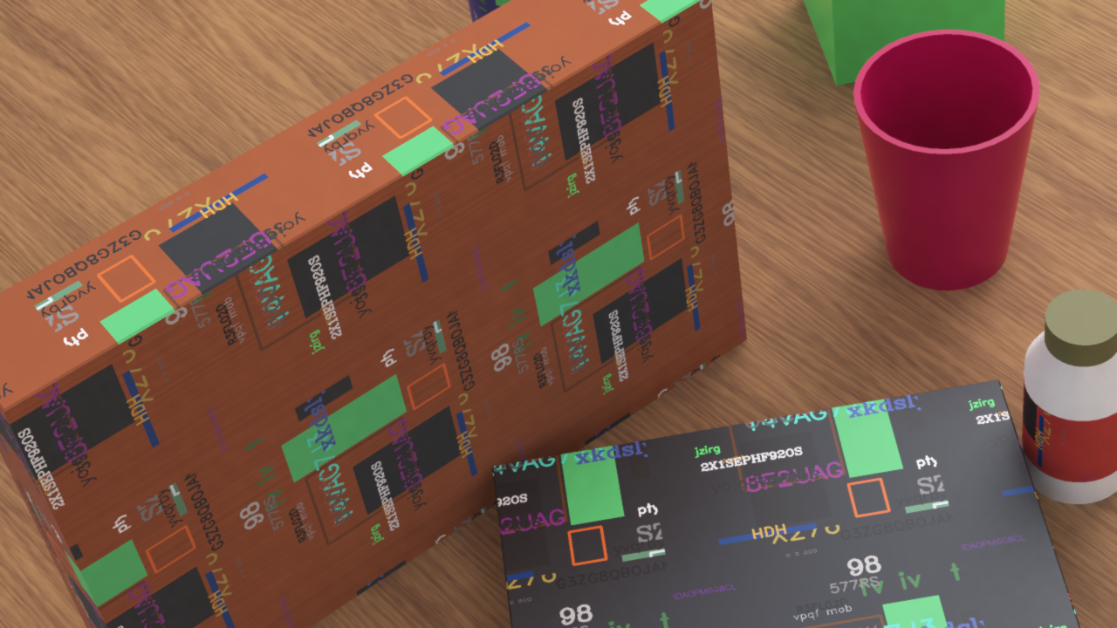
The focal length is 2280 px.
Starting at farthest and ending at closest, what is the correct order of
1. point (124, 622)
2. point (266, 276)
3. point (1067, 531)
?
point (1067, 531) > point (124, 622) > point (266, 276)

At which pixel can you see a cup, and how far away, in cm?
(955, 189), 99.0 cm

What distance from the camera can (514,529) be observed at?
37.62 inches

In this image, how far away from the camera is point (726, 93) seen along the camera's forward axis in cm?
116.0

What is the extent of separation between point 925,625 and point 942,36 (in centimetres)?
27.8

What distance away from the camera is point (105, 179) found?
117.8cm

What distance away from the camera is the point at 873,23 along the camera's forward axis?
1.125 m

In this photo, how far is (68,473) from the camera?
32.69 inches

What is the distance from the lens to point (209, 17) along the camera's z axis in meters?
1.256

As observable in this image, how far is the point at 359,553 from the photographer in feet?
3.153

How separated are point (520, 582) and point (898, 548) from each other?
0.154m

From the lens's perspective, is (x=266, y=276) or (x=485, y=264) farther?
(x=485, y=264)

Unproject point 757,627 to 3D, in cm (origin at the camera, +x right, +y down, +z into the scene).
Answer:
(7.9, 12.5, 90.7)

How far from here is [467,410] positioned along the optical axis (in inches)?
37.43

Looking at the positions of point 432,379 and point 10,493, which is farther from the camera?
point 10,493

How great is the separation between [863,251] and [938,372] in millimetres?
82

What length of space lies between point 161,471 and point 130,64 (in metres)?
0.434

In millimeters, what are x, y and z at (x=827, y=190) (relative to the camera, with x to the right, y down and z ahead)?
(130, -60, 1105)
